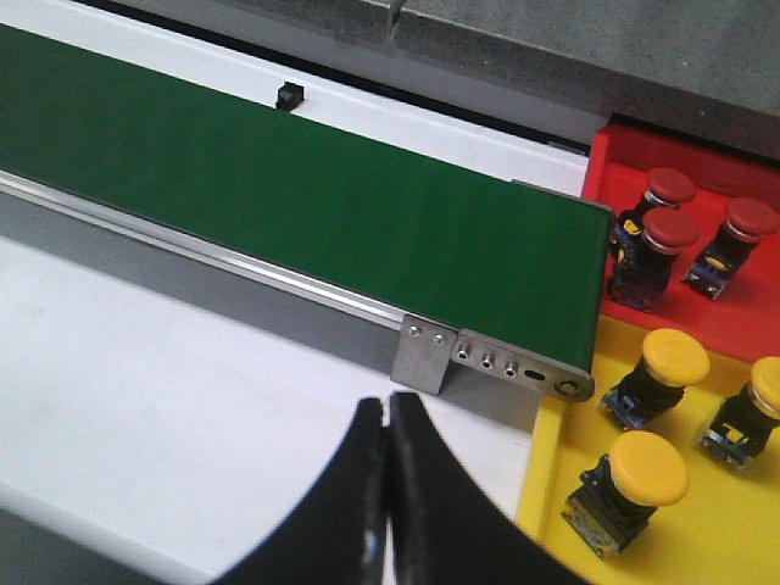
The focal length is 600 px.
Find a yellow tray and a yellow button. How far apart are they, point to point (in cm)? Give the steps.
Yellow tray: at (719, 536), depth ≈ 34.9 cm
Yellow button: at (648, 469), depth ≈ 29.0 cm
Gap in the image plane ≈ 8.7 cm
Depth gap = 34.9 - 29.0 = 5.9 cm
Distance = √(gap in the image plane² + depth gap²) = √(8.7² + 5.9²) = 10.5 cm
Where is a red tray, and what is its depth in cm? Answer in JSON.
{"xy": [737, 326], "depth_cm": 46.3}
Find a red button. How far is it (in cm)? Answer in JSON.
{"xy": [670, 185], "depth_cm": 44.7}
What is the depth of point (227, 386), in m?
0.384
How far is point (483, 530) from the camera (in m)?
0.070
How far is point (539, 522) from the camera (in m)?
0.320
